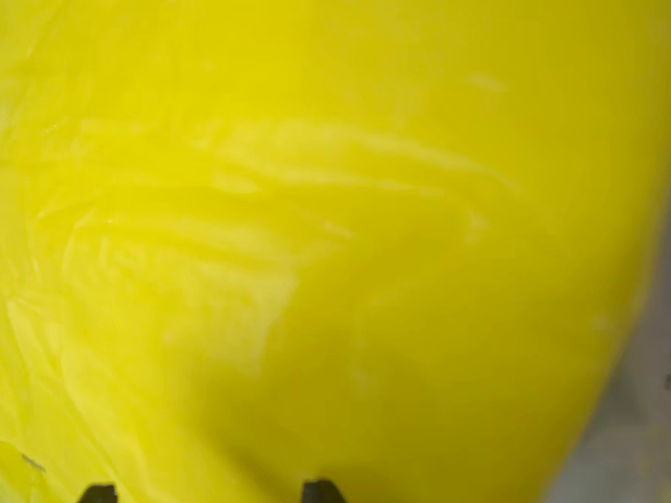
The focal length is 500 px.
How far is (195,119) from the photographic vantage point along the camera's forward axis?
0.361ft

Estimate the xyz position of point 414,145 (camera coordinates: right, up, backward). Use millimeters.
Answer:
(12, 17, -93)

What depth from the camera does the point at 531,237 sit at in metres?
0.092

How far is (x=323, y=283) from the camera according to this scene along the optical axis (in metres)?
0.103

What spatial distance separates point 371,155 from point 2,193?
0.121 meters

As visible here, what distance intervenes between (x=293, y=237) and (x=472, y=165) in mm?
34

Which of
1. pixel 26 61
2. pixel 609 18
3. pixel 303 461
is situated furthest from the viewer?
pixel 26 61

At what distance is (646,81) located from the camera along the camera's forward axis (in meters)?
0.089

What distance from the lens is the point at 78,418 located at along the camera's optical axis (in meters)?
0.129

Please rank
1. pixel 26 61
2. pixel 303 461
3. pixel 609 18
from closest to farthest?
1. pixel 609 18
2. pixel 303 461
3. pixel 26 61

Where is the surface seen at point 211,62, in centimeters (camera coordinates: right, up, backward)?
(-2.8, 3.9, -10.7)

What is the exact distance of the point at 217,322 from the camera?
11.2 cm

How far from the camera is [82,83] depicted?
12.6cm

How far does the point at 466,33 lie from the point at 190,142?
5.9 centimetres

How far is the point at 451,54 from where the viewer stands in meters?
0.091

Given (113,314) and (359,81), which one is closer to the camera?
(359,81)

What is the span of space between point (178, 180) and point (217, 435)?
0.189 feet

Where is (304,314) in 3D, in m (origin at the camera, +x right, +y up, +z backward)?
(-0.007, -0.012, -0.106)

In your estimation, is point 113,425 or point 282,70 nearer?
point 282,70

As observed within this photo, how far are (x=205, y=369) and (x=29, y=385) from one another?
0.069 meters

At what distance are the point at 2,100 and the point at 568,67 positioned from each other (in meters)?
0.154

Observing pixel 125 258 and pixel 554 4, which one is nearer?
pixel 554 4

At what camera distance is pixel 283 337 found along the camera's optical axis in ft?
0.357
